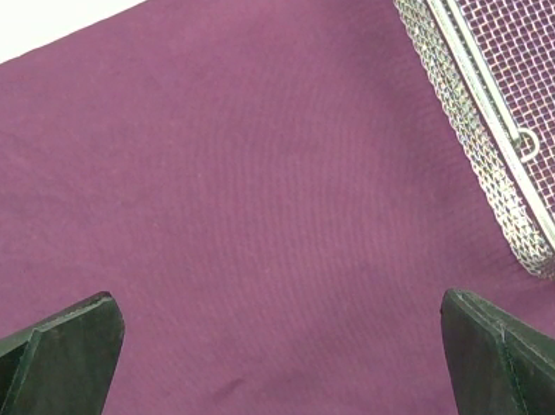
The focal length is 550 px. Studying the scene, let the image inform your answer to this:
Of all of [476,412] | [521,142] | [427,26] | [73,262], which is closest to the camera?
[476,412]

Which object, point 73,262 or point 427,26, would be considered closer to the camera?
point 427,26

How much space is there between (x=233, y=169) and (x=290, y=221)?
1.82 inches

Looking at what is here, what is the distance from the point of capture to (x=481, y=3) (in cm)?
33.6

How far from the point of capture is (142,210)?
327 millimetres

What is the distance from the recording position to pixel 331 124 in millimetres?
328

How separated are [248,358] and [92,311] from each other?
187mm

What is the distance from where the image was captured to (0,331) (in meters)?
0.32

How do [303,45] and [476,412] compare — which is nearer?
[476,412]

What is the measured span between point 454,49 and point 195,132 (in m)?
0.15

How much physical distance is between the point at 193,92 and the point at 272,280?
12.3cm

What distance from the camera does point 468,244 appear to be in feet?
1.01

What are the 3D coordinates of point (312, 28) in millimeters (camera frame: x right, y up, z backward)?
(21, 108, -341)

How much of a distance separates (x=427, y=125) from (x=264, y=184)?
10.2cm

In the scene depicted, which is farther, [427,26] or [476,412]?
[427,26]

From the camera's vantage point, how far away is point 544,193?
31.3 cm

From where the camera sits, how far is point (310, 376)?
0.30 m

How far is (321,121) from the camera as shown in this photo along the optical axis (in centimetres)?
32.9

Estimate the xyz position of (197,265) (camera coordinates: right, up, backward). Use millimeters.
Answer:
(-45, -33, -318)

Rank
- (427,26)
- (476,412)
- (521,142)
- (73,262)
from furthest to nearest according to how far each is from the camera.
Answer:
(73,262)
(427,26)
(521,142)
(476,412)

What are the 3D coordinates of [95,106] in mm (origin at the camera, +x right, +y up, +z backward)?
(-110, 61, -343)

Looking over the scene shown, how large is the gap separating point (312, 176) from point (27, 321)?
18.4 centimetres

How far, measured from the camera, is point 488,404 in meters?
0.11
